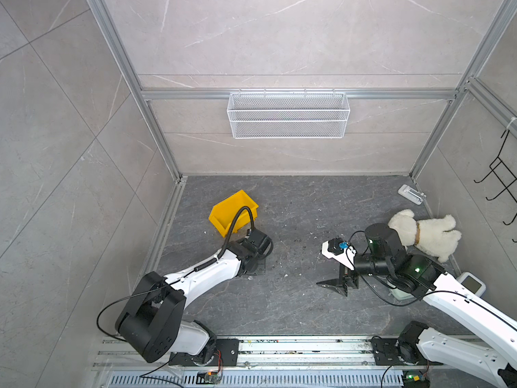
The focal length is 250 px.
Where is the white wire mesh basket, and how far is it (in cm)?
(265, 118), 102.9 cm
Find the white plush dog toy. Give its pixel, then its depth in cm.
(434, 237), 91.3 cm
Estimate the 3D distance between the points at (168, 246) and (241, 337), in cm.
45.8
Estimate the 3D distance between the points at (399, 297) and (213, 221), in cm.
73.9
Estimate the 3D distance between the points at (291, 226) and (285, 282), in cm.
23.9
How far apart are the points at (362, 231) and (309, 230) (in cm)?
44.1
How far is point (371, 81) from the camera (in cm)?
92.3
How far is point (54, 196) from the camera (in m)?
0.604
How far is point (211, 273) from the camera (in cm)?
53.2
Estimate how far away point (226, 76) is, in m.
0.899
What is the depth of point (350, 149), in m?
1.158
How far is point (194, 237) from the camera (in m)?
1.012
